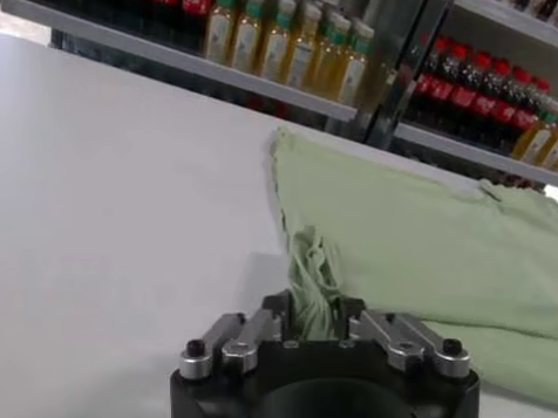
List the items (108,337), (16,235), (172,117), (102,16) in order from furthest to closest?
(102,16), (172,117), (16,235), (108,337)

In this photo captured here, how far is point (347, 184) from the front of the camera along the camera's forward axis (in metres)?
0.41

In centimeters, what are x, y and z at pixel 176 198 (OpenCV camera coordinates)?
(-7.8, -0.8, 29.8)

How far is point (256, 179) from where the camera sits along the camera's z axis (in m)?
0.36

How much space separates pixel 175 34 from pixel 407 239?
2.815 ft

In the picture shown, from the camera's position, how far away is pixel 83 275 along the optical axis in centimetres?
20.9

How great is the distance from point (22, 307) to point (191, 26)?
36.64 inches

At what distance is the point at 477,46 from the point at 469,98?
0.39 metres

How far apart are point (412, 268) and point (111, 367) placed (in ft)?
0.74

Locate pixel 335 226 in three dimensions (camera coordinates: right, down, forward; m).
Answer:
(0.049, 0.015, 0.334)

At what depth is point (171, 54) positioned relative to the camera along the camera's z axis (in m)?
0.96

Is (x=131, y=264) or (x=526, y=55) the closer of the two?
(x=131, y=264)

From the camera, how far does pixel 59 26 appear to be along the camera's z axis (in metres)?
0.93

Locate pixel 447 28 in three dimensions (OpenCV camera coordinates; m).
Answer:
(0.568, -0.607, 1.289)

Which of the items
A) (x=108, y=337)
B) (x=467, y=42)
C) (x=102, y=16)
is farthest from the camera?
(x=467, y=42)

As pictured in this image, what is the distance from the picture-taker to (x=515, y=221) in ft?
1.56

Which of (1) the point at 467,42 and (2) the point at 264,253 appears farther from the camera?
(1) the point at 467,42

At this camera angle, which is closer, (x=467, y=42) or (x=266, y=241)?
(x=266, y=241)

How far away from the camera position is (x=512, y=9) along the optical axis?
0.97 metres

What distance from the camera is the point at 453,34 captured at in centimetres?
130.1

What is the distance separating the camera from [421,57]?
0.90m

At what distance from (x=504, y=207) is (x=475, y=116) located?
709mm

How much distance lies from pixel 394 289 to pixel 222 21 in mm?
876
